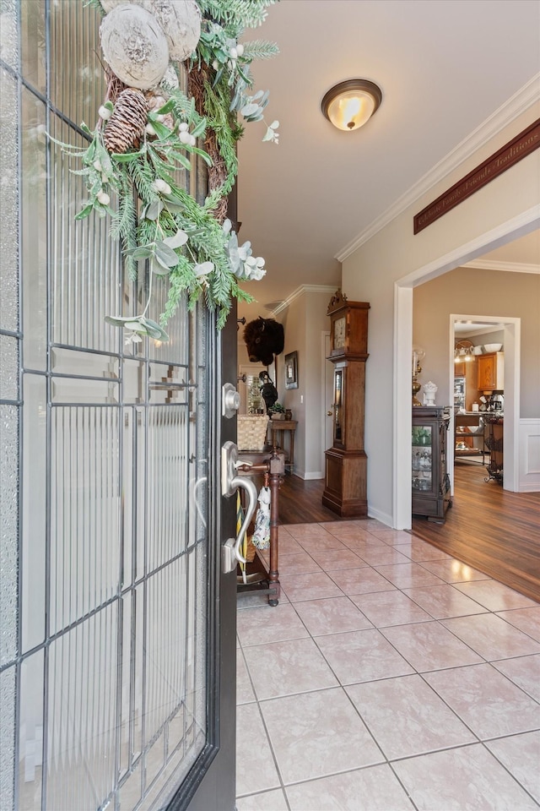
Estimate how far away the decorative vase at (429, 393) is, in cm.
453.1
